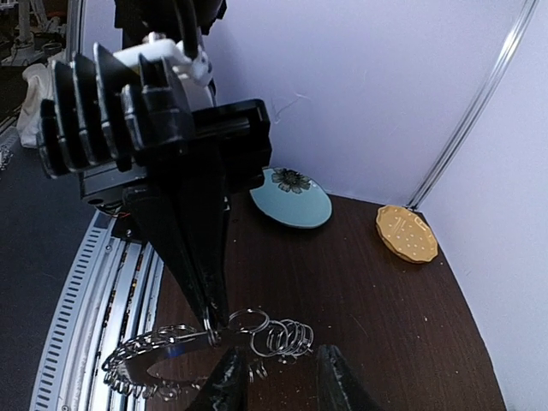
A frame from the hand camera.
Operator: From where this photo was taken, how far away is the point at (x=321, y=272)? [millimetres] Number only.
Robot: 548
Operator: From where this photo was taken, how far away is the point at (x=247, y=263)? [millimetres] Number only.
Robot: 514
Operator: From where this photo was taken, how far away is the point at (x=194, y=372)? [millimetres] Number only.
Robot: 345
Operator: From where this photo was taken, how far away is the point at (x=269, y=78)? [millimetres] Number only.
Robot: 604
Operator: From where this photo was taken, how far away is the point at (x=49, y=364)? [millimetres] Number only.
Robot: 267
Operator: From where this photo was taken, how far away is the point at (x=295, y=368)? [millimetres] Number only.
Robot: 391
